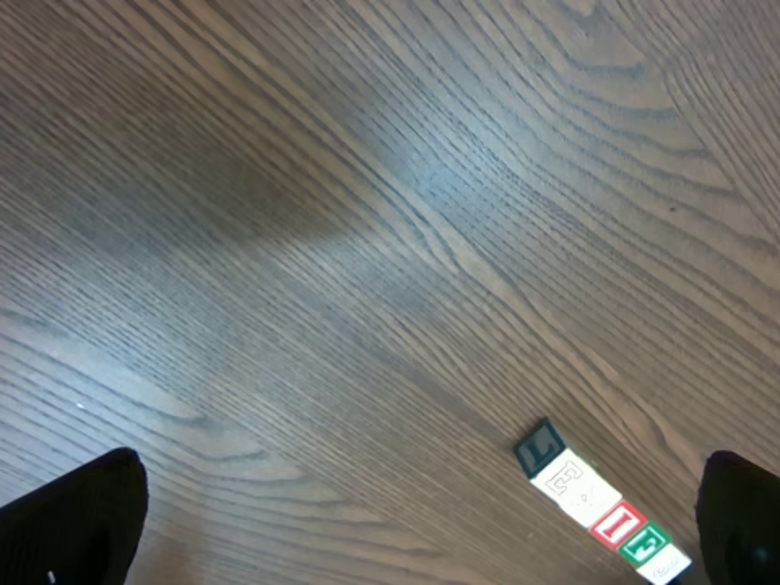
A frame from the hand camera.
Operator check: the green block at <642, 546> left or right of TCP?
Right
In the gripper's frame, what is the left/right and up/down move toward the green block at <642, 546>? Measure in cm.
Right 14.7cm / down 22.4cm
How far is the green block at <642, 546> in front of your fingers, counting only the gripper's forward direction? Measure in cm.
16.2cm
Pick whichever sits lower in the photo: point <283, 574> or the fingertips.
Point <283, 574>
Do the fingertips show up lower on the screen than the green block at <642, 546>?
No
